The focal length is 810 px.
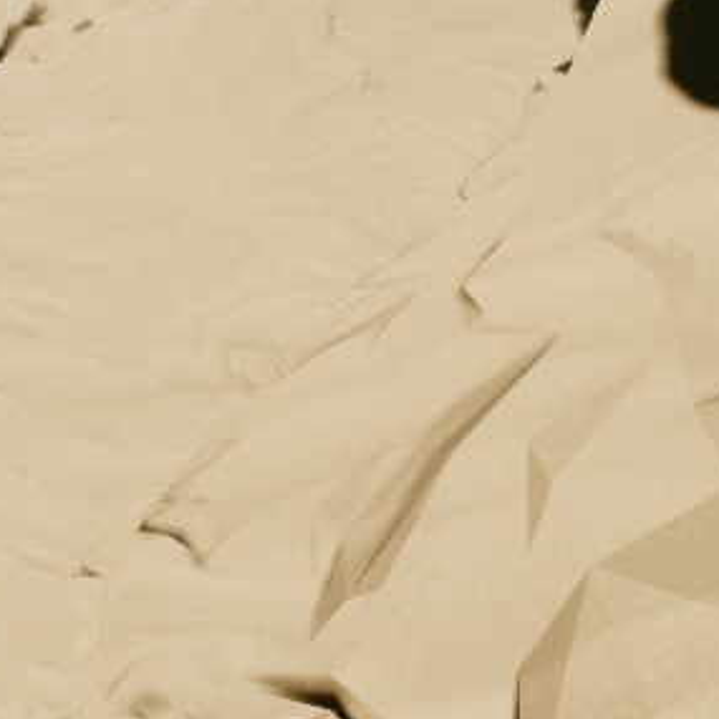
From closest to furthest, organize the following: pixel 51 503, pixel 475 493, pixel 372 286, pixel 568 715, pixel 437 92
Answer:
pixel 568 715
pixel 475 493
pixel 372 286
pixel 51 503
pixel 437 92

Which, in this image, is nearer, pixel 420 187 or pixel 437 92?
pixel 420 187

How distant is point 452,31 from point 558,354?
74.9 feet

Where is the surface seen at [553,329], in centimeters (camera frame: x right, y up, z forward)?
(140, 28, 630)

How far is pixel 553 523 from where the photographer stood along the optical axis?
4787mm

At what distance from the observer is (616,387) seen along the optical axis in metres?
5.55

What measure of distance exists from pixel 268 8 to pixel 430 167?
6.50 meters

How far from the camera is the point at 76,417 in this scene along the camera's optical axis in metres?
21.1

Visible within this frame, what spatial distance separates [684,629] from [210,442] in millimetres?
5931

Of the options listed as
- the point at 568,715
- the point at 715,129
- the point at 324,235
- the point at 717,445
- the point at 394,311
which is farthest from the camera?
the point at 324,235

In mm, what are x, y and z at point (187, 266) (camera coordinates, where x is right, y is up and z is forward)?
(-4402, 2416, 20112)

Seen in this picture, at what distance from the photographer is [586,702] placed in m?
4.16

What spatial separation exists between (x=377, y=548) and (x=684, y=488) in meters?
1.94

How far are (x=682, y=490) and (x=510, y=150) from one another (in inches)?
351

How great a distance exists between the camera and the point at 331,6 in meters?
27.4

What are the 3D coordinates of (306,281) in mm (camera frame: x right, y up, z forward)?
(-1252, 1845, 18275)

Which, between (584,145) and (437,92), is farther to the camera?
(437,92)

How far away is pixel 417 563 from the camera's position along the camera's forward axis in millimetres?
5102

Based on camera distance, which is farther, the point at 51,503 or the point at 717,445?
the point at 51,503

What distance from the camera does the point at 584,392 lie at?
5646mm

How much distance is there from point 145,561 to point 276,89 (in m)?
16.4

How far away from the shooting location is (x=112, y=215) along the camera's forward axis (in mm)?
21074

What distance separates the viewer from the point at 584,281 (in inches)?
243
